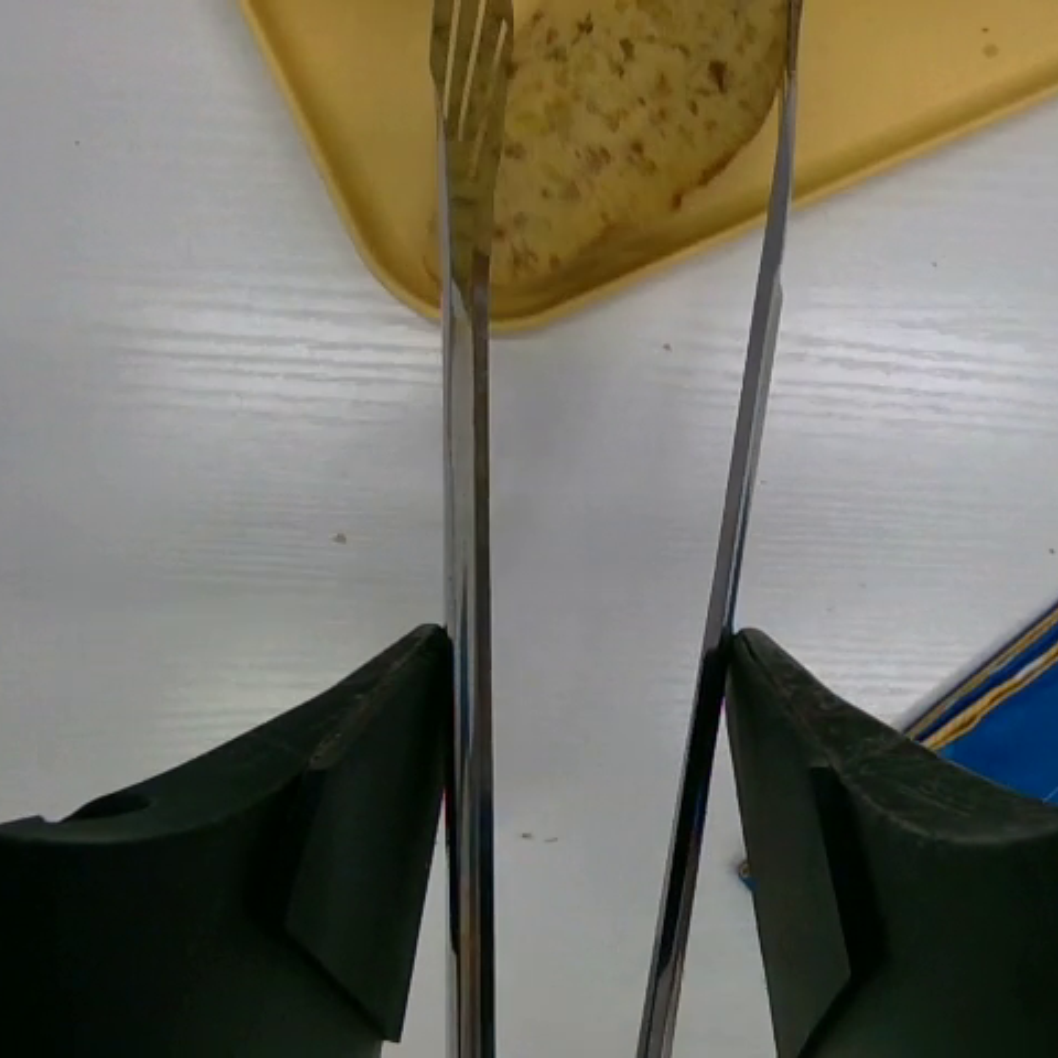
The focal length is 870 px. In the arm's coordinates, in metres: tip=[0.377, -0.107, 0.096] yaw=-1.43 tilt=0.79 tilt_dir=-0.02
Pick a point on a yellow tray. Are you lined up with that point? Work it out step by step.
Yellow tray: pixel (900, 76)
Spot straight below the gripper: (555, 568)
Gap right in the image: about 0.091 m
Gap up in the image: about 0.127 m
Image right, in the arm's axes = (cos(yaw), sin(yaw)) = (cos(-1.43), sin(-1.43)) = (0.140, -0.990)
Image up, in the arm's axes = (-sin(yaw), cos(yaw)) = (0.990, 0.140)
Move = gap right * image right + gap up * image up = 0.091 * (0.140, -0.990) + 0.127 * (0.990, 0.140) = (0.138, -0.072) m
Goal = tip + move = (0.377, -0.107) + (0.138, -0.072) = (0.515, -0.179) m
Distance to move = sqrt(0.138^2 + (-0.072)^2) = 0.156 m
Lined up (within 0.02 m)? 0.156 >= 0.02, so no
